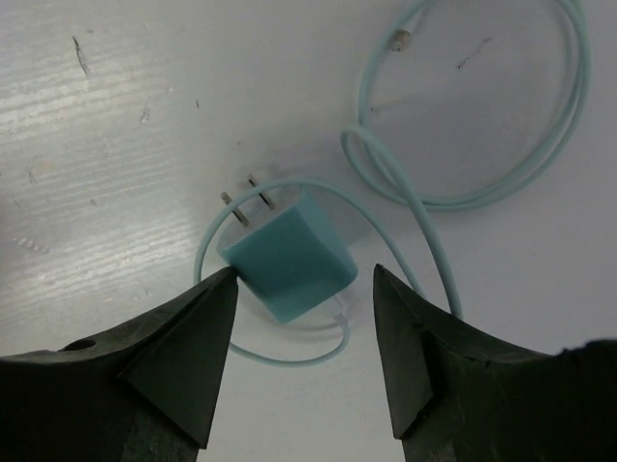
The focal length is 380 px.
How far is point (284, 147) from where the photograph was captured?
157mm

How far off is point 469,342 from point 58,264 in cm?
16.5

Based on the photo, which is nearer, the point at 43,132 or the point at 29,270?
the point at 43,132

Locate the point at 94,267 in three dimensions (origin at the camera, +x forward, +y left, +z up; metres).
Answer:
(0.166, 0.093, -0.016)

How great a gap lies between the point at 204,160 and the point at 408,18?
9.7cm

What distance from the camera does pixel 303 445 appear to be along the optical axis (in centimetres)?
22.6

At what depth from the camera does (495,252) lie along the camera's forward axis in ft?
0.628

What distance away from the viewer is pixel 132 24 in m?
0.133

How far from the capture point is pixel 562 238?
0.194 m

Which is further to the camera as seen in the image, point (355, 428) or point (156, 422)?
point (355, 428)

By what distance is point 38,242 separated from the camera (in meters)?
0.159

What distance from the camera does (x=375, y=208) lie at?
0.173m

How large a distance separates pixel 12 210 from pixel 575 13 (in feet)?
0.792

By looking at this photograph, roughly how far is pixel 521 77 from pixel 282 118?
4.09 inches

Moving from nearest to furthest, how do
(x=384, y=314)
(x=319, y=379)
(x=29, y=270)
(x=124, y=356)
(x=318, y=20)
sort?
(x=124, y=356) < (x=384, y=314) < (x=318, y=20) < (x=29, y=270) < (x=319, y=379)

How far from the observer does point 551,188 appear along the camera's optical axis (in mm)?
182

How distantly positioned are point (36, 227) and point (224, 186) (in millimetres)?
78

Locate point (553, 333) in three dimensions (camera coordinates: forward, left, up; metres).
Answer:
(0.219, -0.145, -0.061)

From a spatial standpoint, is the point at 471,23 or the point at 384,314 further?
the point at 471,23

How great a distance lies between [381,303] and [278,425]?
0.438ft

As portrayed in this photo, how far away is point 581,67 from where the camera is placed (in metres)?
0.160

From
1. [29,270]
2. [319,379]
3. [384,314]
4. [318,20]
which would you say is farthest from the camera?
[319,379]

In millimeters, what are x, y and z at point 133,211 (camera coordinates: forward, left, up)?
(159, 73, 8)
